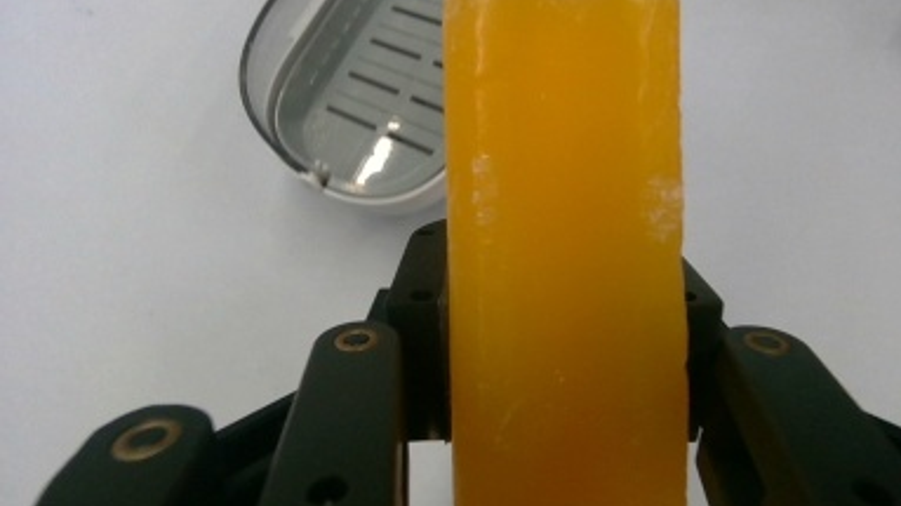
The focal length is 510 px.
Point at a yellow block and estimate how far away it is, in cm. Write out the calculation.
Pixel: (563, 57)
Edges: (449, 277), (682, 272)
Apparent size = √((682 − 449)² + (277 − 272)²) = 233 px
Actual size ≈ 3.4 cm
Distance from the camera = focal length × actual size / apparent size = 510 × 3.4 / 233 = 7.4 cm
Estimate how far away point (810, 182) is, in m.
0.226
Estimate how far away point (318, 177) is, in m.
0.178
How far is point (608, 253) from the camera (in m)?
0.073
